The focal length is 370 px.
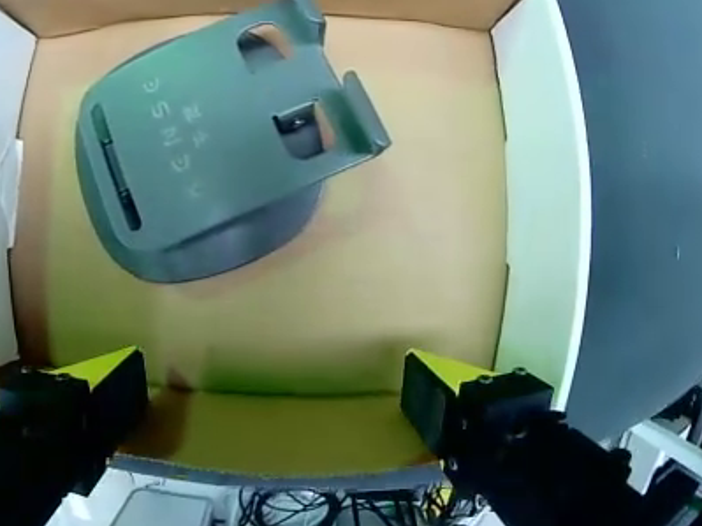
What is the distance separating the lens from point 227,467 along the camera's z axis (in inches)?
3.32

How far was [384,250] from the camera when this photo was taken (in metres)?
0.117

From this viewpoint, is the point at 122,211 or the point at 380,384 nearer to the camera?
the point at 122,211

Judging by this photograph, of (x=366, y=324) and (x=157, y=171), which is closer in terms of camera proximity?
(x=157, y=171)

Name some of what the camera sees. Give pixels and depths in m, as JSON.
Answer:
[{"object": "open white-walled cardboard box", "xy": [526, 160], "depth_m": 0.110}]

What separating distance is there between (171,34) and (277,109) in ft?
0.191

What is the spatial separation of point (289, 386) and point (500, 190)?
0.097 metres

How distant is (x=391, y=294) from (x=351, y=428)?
0.044 m

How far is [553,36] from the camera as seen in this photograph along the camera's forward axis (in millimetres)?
85

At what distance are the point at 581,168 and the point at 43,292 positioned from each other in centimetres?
17.9

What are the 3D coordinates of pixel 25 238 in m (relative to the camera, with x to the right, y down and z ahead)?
(-0.117, -0.006, 0.097)

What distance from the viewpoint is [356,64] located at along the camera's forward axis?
11.0cm

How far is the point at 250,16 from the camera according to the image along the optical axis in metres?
0.085

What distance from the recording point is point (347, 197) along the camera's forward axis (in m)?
0.114

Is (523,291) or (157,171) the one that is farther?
(523,291)

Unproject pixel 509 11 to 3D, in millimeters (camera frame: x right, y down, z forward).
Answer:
(62, -85, 101)

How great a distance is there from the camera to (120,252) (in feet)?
0.322

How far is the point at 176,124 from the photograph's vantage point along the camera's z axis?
0.083 metres
